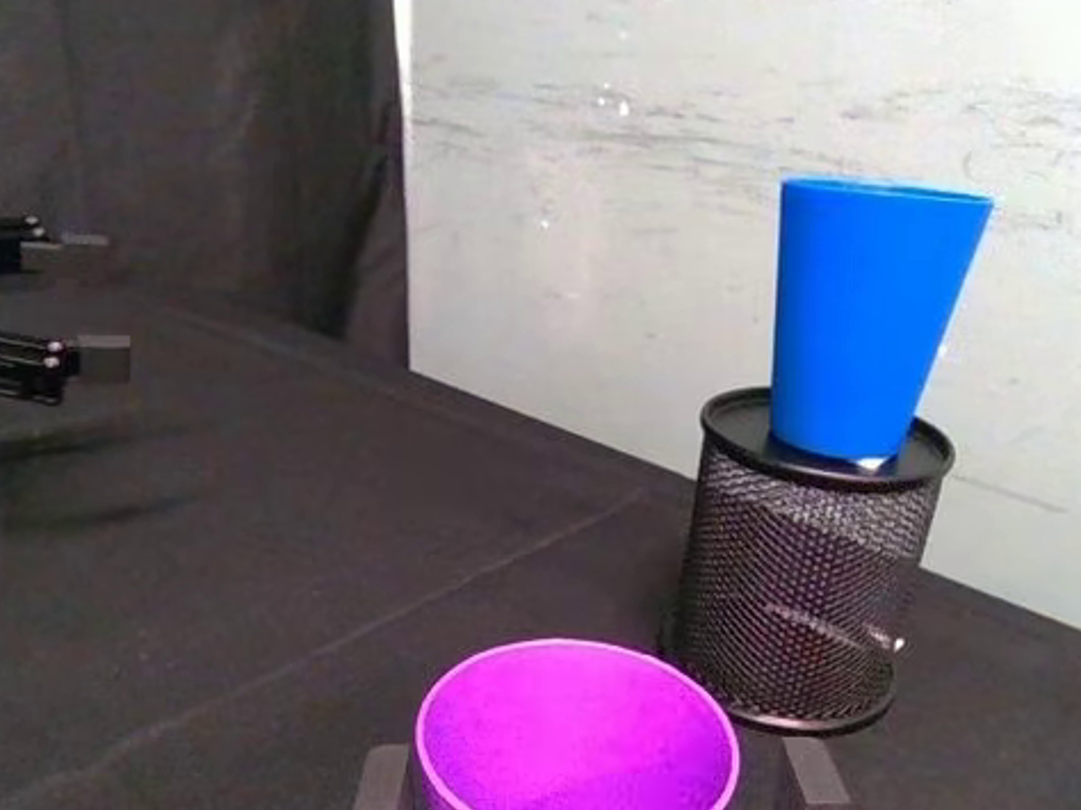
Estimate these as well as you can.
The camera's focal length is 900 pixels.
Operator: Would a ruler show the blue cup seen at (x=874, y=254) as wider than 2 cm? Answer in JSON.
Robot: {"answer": true}
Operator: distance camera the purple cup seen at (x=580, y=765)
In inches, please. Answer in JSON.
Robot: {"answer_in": 8.3}
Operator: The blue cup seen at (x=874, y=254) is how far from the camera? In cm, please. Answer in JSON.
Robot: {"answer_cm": 25.6}
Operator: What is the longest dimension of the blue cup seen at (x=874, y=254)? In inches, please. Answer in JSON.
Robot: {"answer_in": 3.3}
